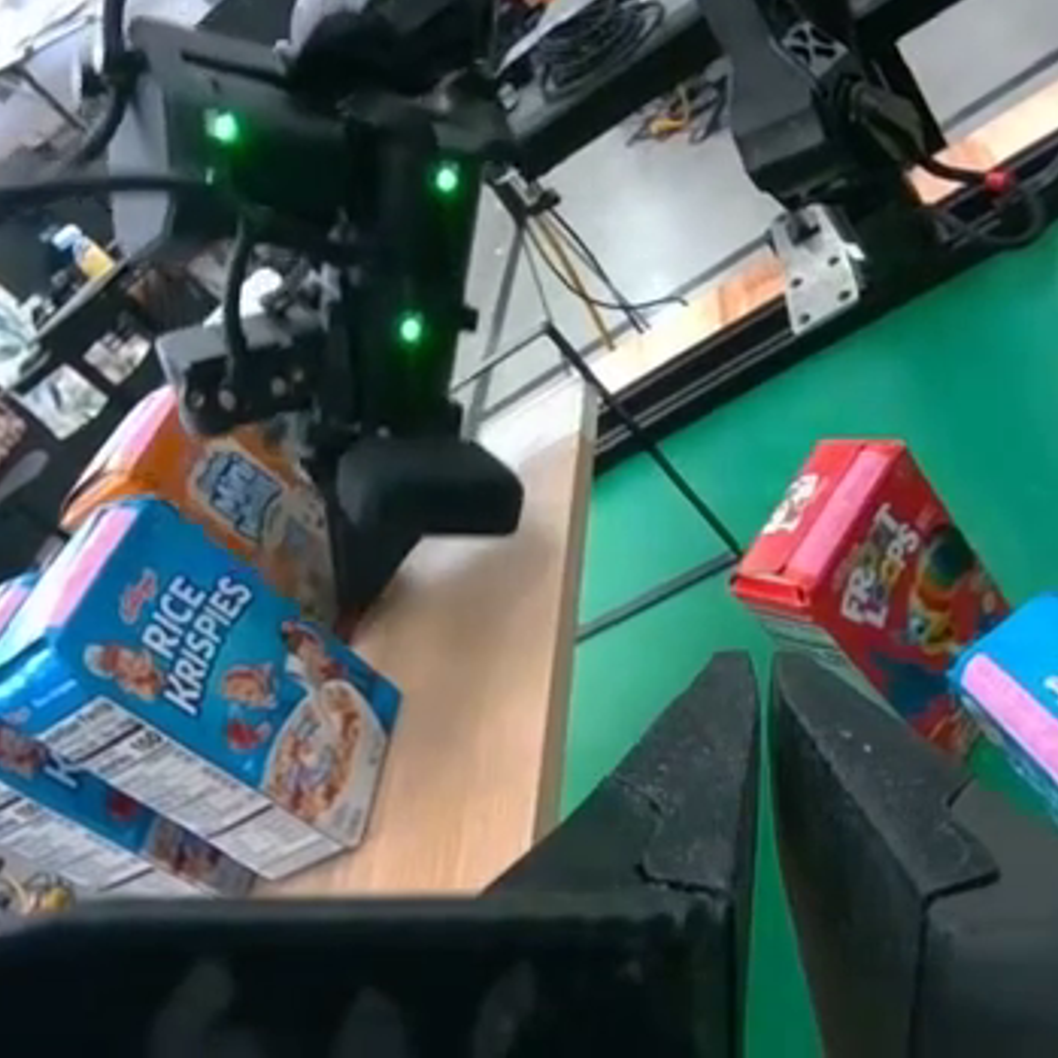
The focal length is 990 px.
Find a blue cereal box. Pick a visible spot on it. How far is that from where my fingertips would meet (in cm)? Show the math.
Where the fingertips would meet: at (763, 693), depth ≈ 11.0 cm
Blue cereal box: at (162, 668), depth ≈ 30.3 cm
Forward = object depth - fingertip depth = 30.3 - 11.0 = 19.3 cm
Right of the fingertips ≈ -16.8 cm
Down from the fingertips ≈ 2.6 cm
Total distance = √(forward² + right² + down²) = √(19.3² + (-16.8)² + 2.6²) = 25.7 cm
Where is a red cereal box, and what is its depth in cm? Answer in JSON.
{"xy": [862, 583], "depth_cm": 34.6}
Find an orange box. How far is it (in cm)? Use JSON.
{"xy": [222, 480], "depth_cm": 43.1}
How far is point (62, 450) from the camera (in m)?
4.567
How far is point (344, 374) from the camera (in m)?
0.382
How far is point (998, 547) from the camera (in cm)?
46.0
